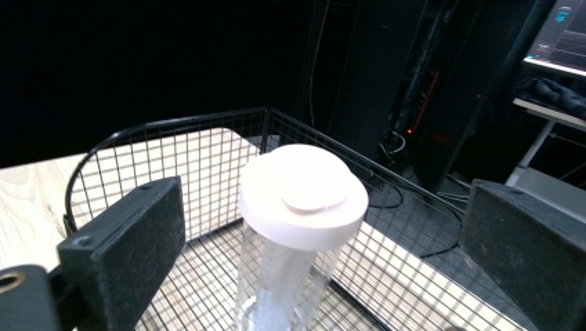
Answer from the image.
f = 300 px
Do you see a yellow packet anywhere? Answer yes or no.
no
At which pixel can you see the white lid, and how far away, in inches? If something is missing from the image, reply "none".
<301, 195>, 6.6 inches
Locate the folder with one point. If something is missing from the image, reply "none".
none
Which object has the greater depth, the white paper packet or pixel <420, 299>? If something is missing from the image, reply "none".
none
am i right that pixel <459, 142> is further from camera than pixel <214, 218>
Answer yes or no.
yes
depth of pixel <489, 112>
That's 57.9 inches.
